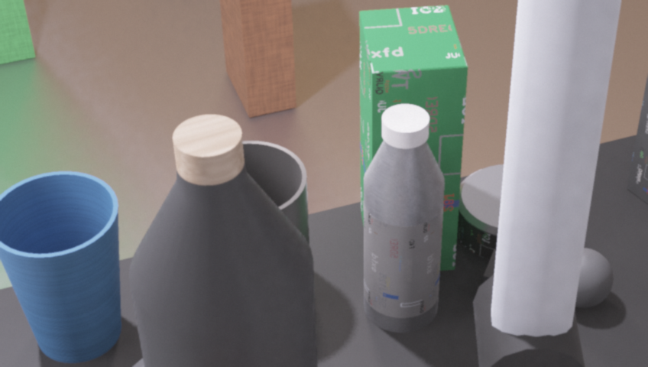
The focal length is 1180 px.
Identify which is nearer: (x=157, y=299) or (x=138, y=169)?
(x=157, y=299)

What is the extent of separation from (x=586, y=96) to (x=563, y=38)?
0.119ft

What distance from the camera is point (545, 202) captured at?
60.5 centimetres

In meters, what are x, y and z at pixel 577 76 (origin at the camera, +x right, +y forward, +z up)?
(0.119, 0.555, 0.050)

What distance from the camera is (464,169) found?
2388 millimetres

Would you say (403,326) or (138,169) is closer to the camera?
(403,326)

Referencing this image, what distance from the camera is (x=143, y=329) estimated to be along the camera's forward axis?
0.558 metres

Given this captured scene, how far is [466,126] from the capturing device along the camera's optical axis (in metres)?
2.497

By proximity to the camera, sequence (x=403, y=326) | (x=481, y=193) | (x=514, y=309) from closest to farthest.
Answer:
(x=514, y=309), (x=403, y=326), (x=481, y=193)

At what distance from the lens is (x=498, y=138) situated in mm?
2462

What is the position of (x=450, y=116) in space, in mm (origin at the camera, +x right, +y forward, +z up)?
(85, 798, 45)

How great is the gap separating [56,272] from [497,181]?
349 millimetres

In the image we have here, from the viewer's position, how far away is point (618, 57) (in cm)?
268.1

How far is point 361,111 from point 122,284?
0.725ft

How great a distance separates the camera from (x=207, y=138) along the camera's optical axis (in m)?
0.513

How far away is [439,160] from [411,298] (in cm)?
9.8

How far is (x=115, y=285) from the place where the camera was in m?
0.808

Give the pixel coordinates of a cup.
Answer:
(69, 280)
